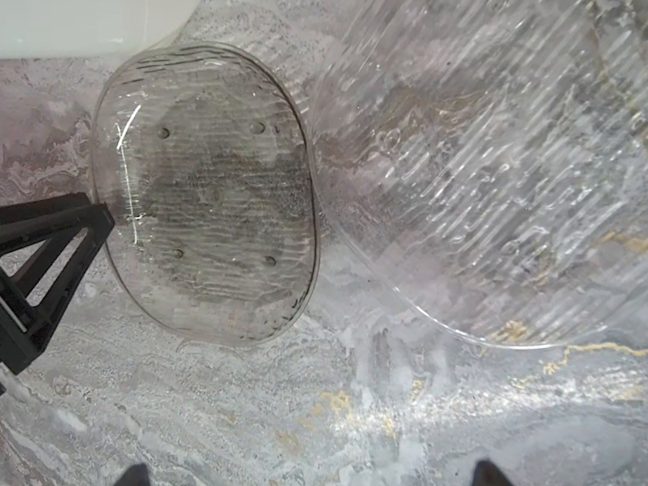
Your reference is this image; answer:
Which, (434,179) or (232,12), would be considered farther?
(232,12)

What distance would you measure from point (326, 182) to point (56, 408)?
11.74 inches

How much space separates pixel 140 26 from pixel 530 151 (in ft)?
0.58

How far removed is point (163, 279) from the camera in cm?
29.7

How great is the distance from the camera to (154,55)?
0.846 feet

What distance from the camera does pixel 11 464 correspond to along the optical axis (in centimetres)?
43.2

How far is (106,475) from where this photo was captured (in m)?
0.37

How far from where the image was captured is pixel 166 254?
0.29 meters

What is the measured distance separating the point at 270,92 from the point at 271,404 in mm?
165

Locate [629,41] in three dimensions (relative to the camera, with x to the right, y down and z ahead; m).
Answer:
(0.108, -0.067, 0.171)

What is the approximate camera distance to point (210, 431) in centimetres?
31.1

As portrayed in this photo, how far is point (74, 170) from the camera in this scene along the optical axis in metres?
0.31

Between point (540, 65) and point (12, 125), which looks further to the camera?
point (12, 125)

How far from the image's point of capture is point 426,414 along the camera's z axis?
0.24m

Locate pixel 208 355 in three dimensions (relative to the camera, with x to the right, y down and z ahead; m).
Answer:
(-0.071, 0.064, 0.296)

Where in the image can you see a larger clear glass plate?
[545,146]

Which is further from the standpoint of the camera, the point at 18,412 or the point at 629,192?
the point at 18,412

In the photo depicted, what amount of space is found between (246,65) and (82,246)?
133 mm
